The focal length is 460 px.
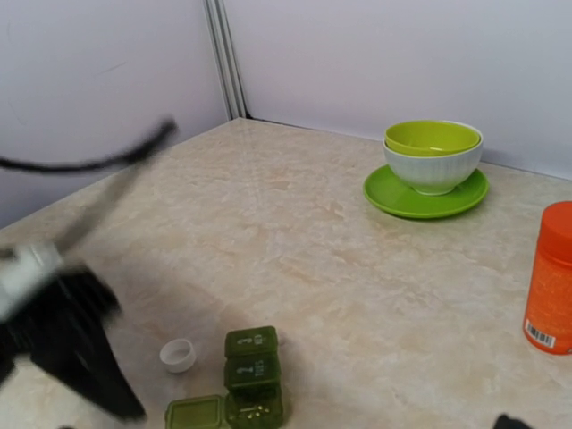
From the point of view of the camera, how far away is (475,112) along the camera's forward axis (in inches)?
24.23

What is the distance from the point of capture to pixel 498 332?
1.119 feet

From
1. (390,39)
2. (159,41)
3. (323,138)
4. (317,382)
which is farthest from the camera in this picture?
(159,41)

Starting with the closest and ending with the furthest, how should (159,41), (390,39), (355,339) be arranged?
(355,339) → (390,39) → (159,41)

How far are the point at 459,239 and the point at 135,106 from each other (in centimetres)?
66.8

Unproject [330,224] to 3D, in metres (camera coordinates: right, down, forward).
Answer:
(0.057, 0.012, 0.530)

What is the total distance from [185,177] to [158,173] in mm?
69

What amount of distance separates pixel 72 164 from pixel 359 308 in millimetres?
637

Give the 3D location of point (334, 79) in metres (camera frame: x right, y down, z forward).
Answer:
(0.094, -0.238, 0.784)

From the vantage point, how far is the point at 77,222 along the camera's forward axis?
656 millimetres

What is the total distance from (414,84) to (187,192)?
38.4cm

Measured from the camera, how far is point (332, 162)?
0.69m

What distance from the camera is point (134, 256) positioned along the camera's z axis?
1.785 feet

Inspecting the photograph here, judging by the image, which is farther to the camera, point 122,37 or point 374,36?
point 122,37

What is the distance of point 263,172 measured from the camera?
694 mm

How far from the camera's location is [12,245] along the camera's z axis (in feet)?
2.07

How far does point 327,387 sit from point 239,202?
1.110ft

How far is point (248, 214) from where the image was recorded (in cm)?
58.7

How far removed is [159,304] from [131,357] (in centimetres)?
7.4

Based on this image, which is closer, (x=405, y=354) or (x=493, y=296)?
(x=405, y=354)

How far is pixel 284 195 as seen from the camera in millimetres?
617

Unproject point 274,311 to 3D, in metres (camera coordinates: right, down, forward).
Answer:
(-0.006, 0.089, 0.415)
